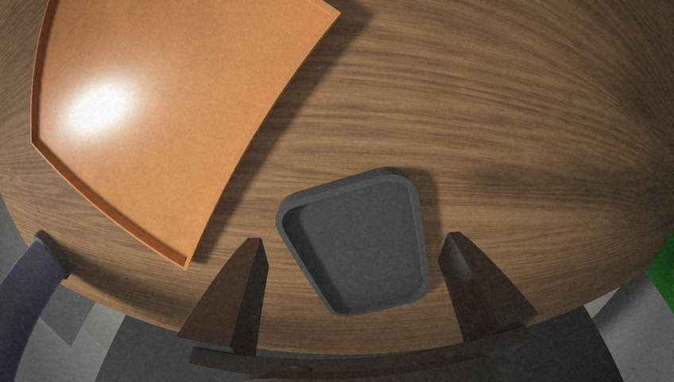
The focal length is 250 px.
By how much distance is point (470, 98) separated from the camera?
12.4 centimetres

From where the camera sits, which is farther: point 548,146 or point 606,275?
point 606,275

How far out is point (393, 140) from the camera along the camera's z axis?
0.14 m

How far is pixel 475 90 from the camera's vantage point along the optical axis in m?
0.12

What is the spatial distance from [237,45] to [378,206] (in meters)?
0.12

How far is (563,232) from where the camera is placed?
0.18m

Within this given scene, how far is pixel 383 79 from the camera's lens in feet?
0.40

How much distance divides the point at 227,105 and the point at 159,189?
86 millimetres

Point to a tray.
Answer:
(358,240)

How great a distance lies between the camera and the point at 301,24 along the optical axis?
10.3 cm

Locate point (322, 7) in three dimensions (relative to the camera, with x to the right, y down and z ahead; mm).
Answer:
(-7, -83, 93)

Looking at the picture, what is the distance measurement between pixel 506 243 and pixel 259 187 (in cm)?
20.7

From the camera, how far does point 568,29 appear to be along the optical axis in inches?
3.64

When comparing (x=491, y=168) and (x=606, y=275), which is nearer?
(x=491, y=168)

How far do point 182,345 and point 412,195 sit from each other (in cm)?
72.6

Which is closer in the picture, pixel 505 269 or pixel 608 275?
pixel 505 269

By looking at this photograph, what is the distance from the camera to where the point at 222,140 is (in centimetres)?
13.4

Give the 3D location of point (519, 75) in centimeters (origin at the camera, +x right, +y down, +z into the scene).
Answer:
(11.2, -7.1, 11.4)
